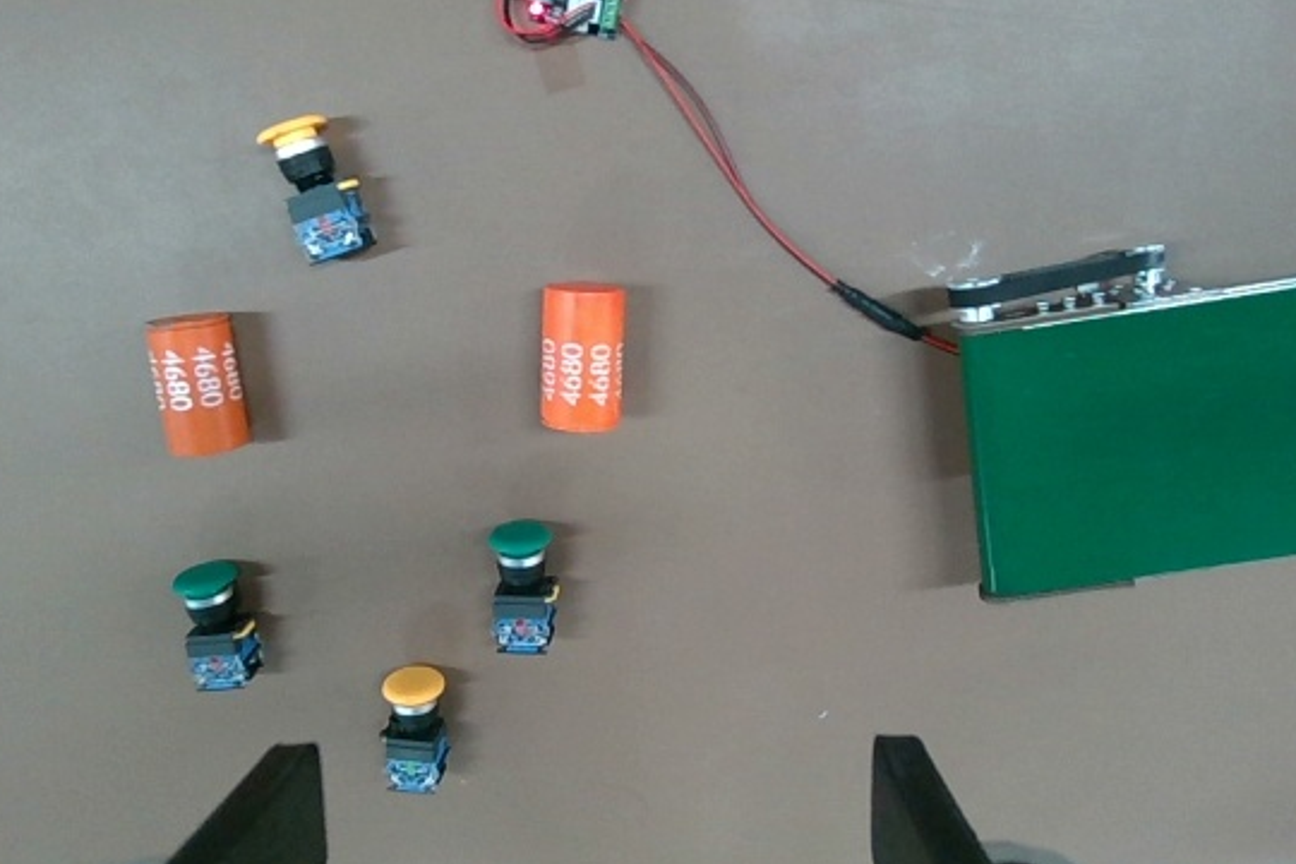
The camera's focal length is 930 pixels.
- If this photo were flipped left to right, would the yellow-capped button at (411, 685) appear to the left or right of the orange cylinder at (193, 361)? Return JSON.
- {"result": "left"}
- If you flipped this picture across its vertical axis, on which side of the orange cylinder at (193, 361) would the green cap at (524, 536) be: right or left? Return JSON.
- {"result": "left"}
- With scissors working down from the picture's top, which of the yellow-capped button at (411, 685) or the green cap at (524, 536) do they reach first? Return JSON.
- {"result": "the green cap"}
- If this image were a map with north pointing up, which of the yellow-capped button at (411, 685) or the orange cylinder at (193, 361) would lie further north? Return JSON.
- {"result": "the orange cylinder"}
